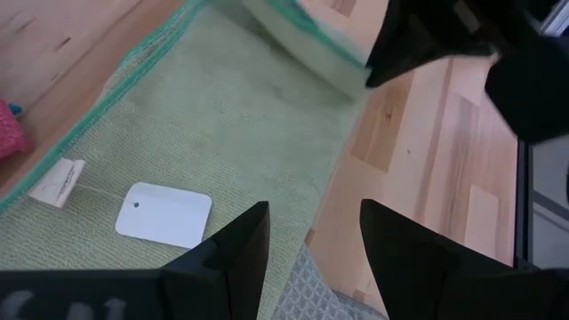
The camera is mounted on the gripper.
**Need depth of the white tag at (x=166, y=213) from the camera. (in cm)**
18.5 cm

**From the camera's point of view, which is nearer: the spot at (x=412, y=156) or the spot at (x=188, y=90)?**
The spot at (x=188, y=90)

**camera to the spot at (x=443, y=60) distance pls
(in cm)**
33.1 cm

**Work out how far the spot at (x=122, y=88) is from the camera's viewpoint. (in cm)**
20.9 cm

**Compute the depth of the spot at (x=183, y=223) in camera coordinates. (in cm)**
18.5 cm

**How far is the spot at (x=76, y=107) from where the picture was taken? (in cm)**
19.6 cm

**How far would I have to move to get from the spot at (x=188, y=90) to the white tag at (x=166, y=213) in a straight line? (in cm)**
9.8 cm

